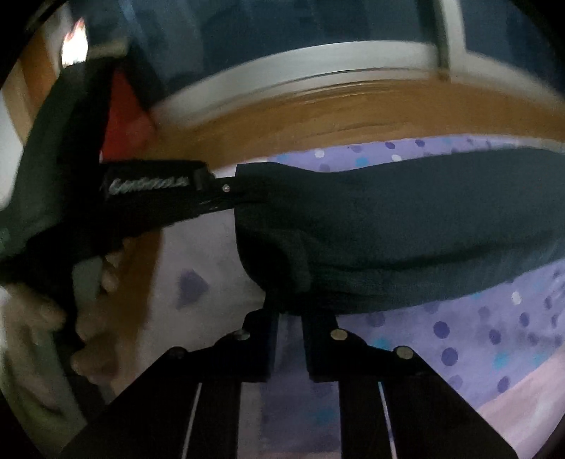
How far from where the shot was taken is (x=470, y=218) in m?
0.127

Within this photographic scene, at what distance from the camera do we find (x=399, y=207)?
0.148 meters

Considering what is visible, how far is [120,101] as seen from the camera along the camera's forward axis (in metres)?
0.243

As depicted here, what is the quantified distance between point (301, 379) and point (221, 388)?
2.88 inches

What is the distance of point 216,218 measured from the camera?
21.8 cm

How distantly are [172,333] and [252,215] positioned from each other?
12.6 centimetres

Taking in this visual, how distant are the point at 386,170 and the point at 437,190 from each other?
0.049 meters

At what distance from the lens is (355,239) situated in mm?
144

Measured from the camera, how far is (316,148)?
0.224 m

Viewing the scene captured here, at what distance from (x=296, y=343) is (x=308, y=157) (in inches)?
7.21

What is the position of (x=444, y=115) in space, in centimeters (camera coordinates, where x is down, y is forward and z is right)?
(-15.8, 19.2, 21.0)

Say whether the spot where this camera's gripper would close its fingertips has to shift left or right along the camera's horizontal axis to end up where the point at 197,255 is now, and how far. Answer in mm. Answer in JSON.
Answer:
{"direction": "left", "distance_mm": 85}

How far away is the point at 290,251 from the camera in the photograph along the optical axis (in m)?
0.141

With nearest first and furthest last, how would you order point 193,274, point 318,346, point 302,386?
1. point 318,346
2. point 302,386
3. point 193,274

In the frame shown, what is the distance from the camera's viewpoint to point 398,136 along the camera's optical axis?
0.210 meters

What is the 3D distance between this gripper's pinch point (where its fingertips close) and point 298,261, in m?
0.023

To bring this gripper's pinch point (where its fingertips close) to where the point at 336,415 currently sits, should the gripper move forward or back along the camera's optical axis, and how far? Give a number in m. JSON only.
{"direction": "back", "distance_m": 0.039}

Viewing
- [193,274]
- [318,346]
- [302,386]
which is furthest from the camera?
[193,274]

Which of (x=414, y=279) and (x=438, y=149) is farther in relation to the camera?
(x=438, y=149)

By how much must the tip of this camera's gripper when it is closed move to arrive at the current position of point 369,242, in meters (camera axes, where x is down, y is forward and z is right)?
(-0.032, 0.011, 0.057)

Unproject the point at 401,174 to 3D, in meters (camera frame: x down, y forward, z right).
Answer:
(-0.053, 0.161, 0.101)

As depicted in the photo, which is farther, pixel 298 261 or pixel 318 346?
pixel 298 261

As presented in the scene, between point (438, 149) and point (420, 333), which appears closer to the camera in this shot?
point (420, 333)

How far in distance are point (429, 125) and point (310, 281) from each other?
0.797ft

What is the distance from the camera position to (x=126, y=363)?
0.501 feet

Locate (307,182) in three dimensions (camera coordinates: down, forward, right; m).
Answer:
(-0.044, 0.172, 0.019)

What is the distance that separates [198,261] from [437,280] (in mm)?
199
